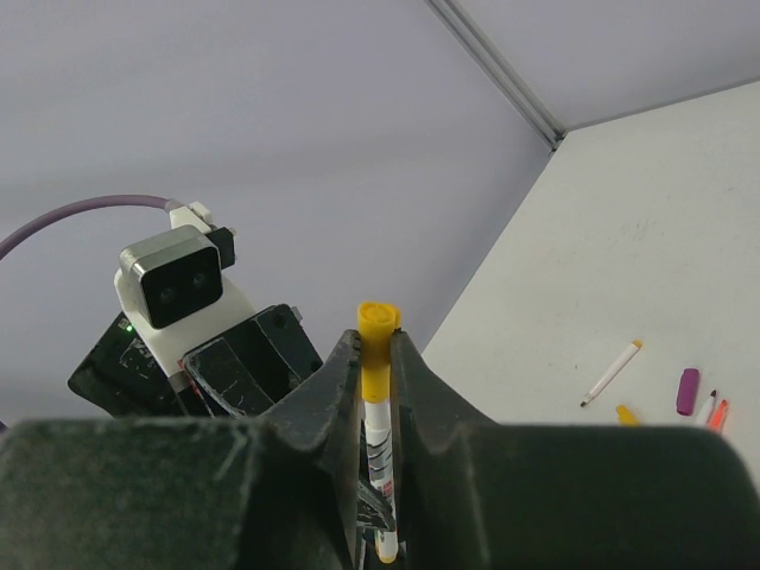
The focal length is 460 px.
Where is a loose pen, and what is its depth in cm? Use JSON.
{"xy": [612, 373], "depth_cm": 46.8}
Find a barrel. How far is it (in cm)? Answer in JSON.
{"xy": [379, 439], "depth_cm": 17.3}
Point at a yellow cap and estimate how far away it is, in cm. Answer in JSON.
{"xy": [626, 415], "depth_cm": 42.6}
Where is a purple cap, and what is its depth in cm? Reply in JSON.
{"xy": [688, 391], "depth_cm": 39.7}
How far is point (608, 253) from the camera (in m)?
0.58
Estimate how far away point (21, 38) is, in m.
0.58
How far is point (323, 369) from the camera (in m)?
0.11
